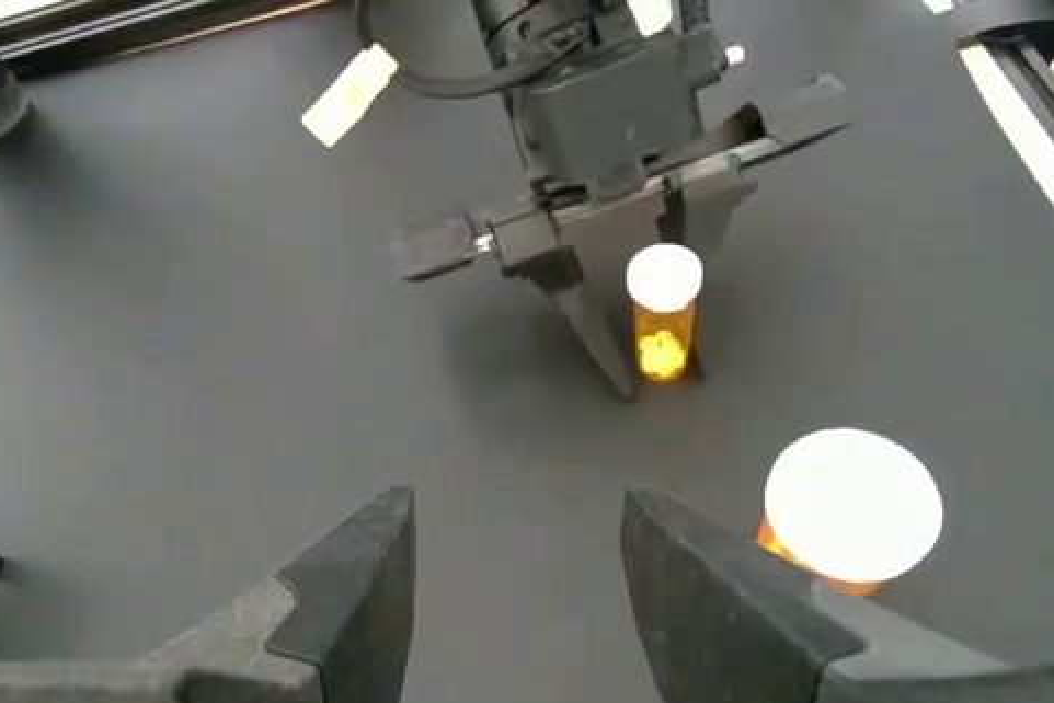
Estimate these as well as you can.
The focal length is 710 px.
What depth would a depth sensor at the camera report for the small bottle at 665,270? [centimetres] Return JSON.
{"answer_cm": 26.7}

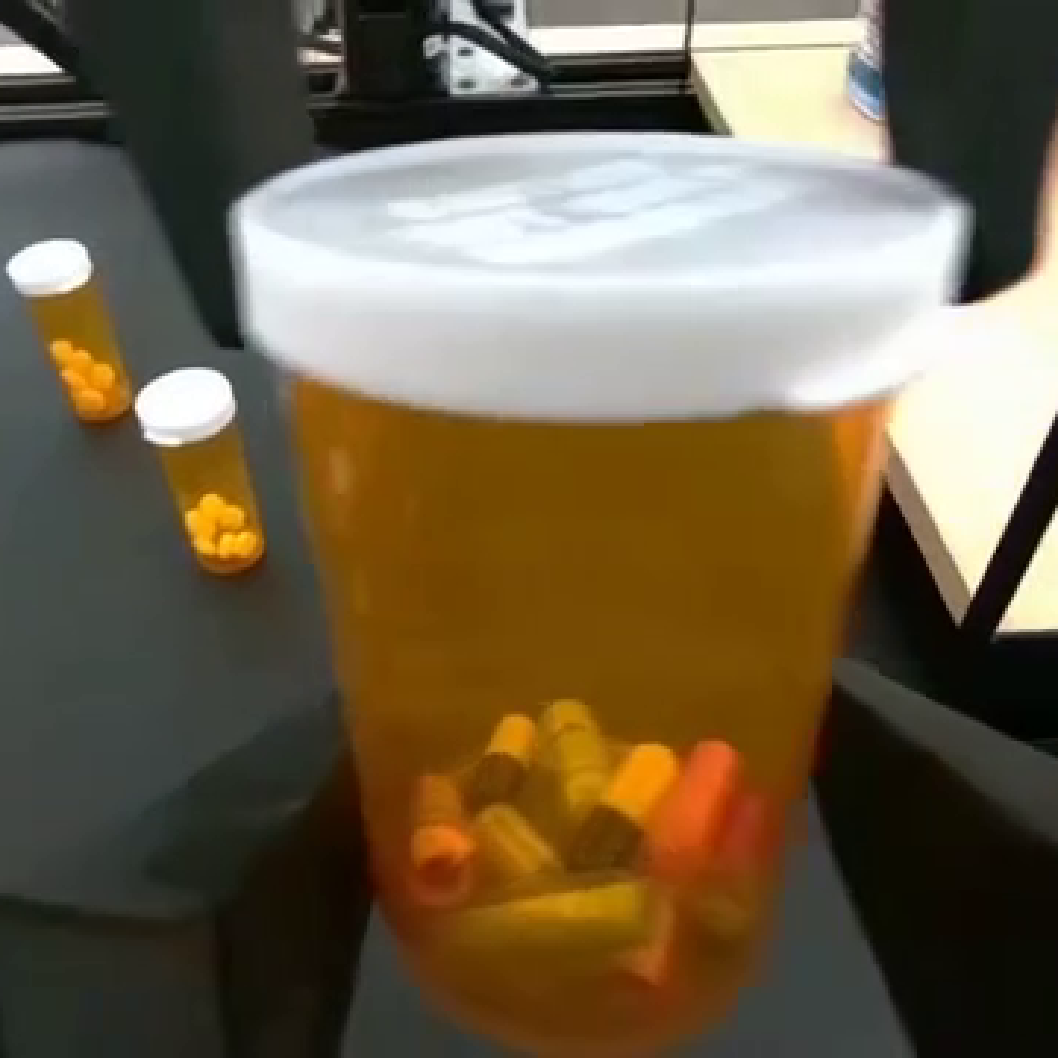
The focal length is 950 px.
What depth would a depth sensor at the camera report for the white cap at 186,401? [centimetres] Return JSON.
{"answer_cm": 26.6}

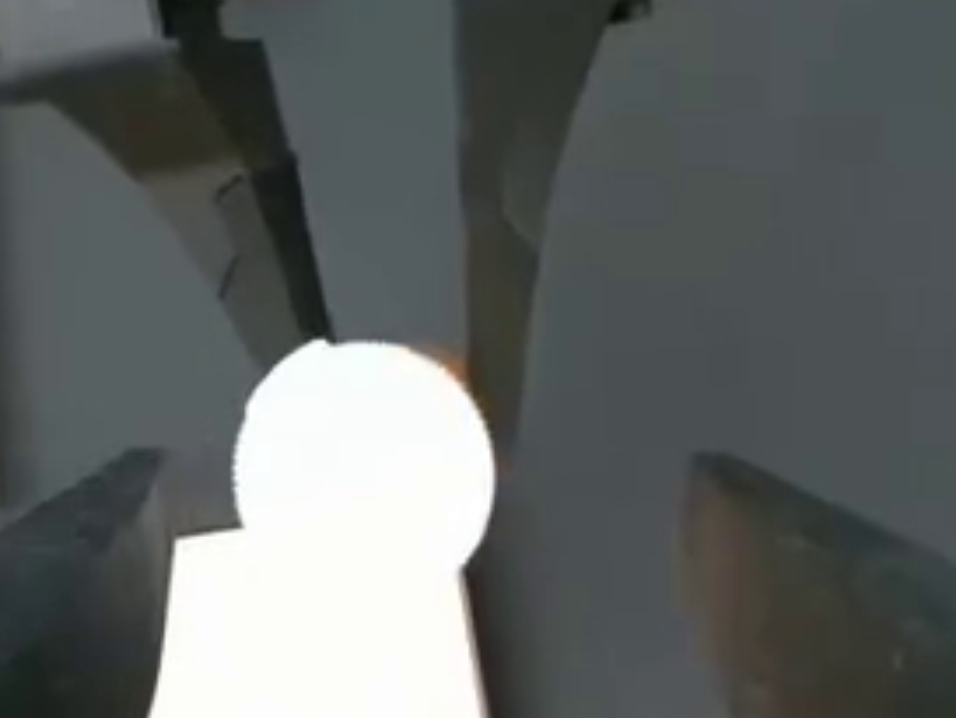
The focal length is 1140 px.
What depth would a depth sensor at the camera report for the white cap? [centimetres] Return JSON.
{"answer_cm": 11.1}

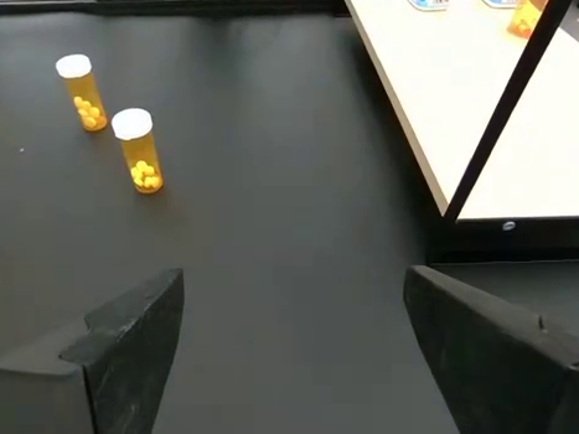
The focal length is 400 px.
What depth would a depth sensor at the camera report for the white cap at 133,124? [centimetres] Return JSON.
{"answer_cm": 27.5}

